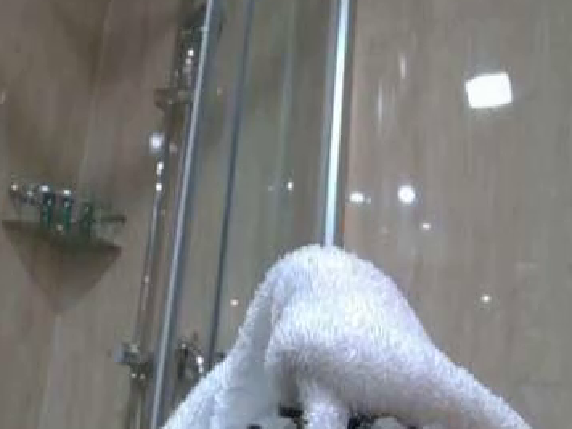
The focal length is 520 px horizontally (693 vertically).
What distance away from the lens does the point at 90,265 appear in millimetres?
1530

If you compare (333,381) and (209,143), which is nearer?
(333,381)

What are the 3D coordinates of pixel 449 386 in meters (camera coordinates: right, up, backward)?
(0.056, -0.044, -0.176)

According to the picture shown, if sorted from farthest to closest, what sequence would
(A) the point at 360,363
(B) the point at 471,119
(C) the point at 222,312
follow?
(B) the point at 471,119, (C) the point at 222,312, (A) the point at 360,363

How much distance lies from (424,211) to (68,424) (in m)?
1.048

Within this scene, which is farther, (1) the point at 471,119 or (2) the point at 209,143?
(1) the point at 471,119

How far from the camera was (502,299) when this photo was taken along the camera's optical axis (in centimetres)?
99.3

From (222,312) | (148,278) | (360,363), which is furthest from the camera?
(148,278)

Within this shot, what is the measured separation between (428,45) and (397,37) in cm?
7.8

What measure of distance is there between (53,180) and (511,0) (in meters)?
1.273

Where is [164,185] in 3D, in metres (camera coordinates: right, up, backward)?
(-0.337, 0.059, -1.465)

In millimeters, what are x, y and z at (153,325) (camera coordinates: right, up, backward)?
(-344, -216, -1356)

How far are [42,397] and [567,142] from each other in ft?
4.679

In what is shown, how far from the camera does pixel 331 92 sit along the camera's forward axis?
4.055 ft

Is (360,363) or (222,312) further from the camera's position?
(222,312)

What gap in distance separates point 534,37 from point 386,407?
106.8 centimetres

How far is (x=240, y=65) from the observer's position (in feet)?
3.045

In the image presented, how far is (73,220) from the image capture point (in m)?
1.437

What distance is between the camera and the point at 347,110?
48.74 inches

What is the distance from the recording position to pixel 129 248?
147.8 cm

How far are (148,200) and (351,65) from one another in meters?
0.630

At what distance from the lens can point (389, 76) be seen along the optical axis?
1213mm

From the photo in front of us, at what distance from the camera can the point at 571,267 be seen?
3.109 feet
